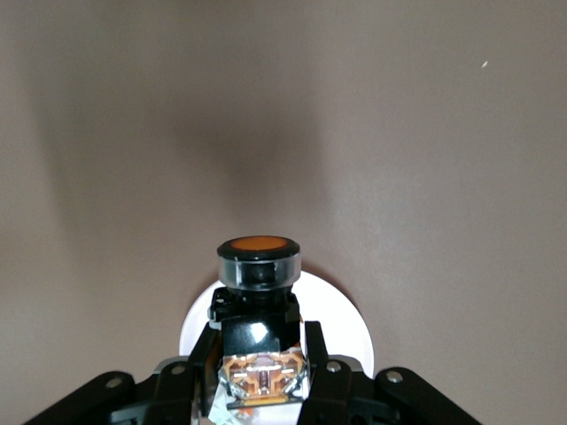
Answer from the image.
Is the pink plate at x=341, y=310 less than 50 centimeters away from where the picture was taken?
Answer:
yep
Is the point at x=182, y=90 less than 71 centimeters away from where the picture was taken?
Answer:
yep
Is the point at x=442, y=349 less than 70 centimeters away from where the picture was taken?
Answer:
yep
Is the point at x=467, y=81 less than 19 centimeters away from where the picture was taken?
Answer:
nope
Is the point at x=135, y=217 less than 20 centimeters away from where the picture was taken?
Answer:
nope
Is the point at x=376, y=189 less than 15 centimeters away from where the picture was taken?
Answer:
nope
